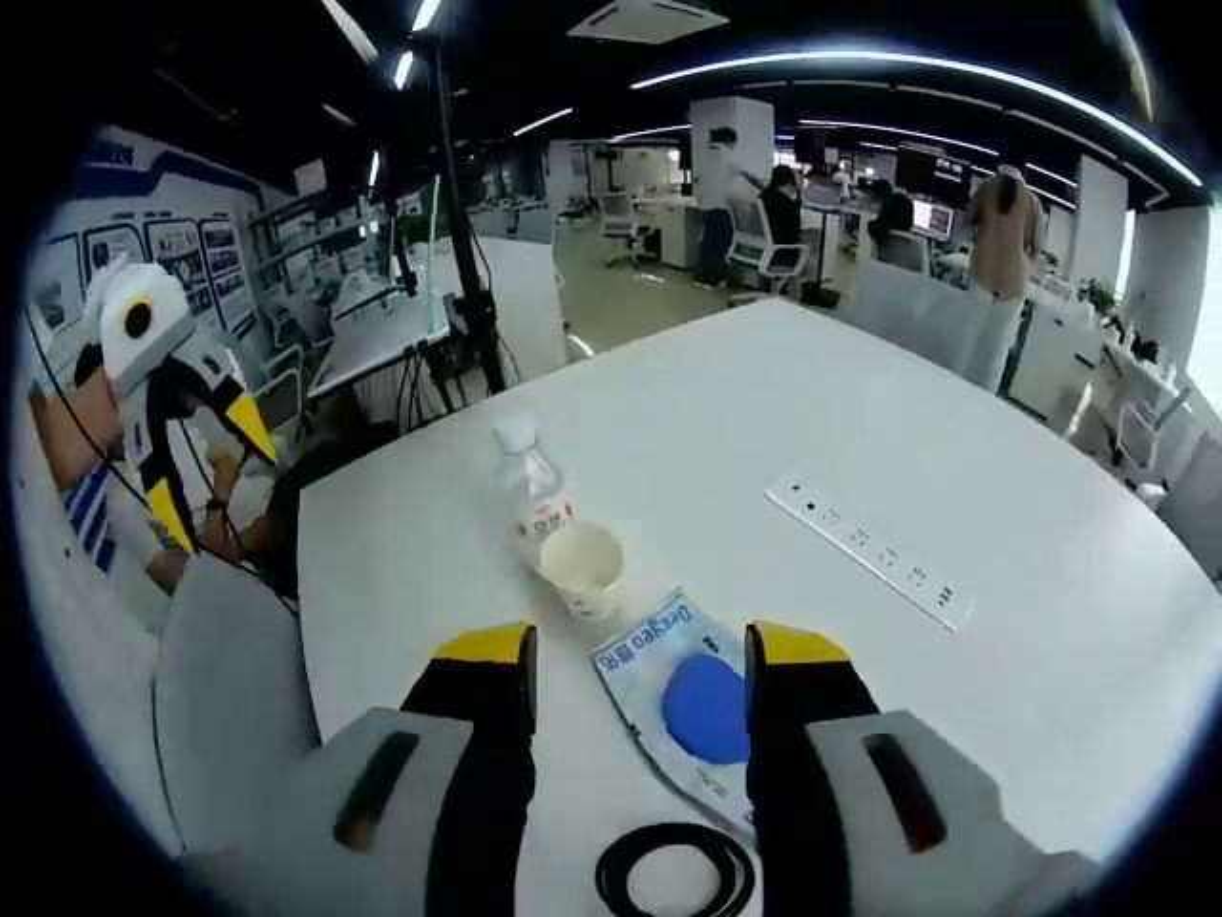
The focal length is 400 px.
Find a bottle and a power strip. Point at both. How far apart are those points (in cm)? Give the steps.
Bottle: pixel (531, 478), depth ≈ 31.8 cm
Power strip: pixel (812, 507), depth ≈ 44.2 cm
Offset in the image plane ≈ 29.8 cm
Depth offset = 44.2 - 31.8 = 12.4 cm
Total distance = √(offset in the image plane² + depth offset²) = √(29.8² + 12.4²) = 32.3 cm
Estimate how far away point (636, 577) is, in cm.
39.0
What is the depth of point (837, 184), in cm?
253.0
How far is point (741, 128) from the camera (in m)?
3.717
